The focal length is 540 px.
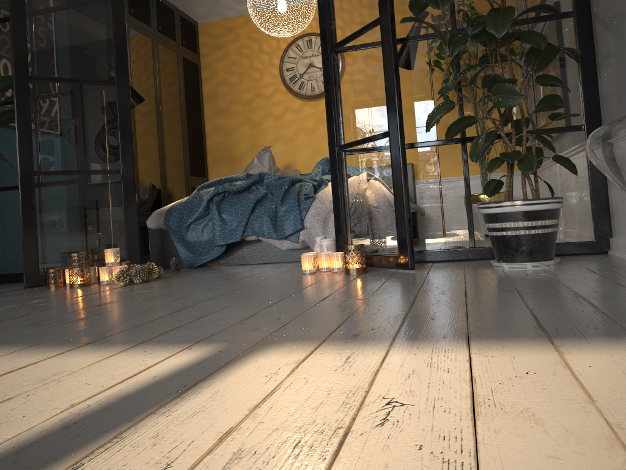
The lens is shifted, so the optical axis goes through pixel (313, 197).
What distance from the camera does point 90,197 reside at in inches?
128

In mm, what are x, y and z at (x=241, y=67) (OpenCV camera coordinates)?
(-801, -1471, 6082)

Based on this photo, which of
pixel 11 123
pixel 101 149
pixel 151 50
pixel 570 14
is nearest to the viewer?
pixel 570 14

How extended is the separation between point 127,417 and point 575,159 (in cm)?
255

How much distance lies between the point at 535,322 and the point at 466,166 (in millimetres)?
1690

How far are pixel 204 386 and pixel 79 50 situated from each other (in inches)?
114

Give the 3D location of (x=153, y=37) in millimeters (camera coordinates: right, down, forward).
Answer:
(-1542, -1551, 5238)

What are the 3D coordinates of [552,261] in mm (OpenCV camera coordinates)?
(1010, 268, 2282)

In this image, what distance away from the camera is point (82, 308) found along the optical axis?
209 centimetres

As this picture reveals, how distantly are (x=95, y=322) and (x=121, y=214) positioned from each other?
5.59 ft

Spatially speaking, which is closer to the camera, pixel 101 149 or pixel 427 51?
pixel 427 51

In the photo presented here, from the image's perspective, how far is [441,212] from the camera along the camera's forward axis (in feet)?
9.50

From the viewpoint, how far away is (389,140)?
102 inches

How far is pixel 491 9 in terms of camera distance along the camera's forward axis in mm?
2248

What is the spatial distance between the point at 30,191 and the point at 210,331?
216 cm

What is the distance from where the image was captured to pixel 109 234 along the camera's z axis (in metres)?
3.29

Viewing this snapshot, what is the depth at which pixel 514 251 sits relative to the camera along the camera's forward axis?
231 cm

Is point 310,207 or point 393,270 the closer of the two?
point 393,270

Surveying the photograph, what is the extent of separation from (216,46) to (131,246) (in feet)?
11.4

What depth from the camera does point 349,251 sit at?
295 centimetres

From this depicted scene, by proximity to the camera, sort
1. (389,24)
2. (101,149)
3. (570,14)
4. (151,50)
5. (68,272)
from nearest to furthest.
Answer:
(389,24)
(570,14)
(68,272)
(101,149)
(151,50)

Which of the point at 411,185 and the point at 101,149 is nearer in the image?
the point at 411,185

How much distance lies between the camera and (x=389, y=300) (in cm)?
173
